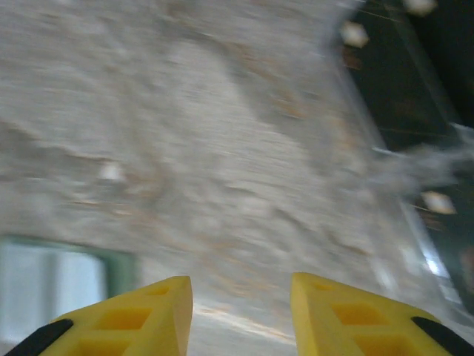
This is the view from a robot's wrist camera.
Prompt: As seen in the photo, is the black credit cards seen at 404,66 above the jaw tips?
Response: yes

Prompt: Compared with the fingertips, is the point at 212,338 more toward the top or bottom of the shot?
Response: bottom

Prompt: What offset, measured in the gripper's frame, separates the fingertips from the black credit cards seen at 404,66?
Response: 88 millimetres right, 61 millimetres up and 95 millimetres forward

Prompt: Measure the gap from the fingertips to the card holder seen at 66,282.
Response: ~241 millimetres

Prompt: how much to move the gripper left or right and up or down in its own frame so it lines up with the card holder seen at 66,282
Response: 159 millimetres left and 127 millimetres down

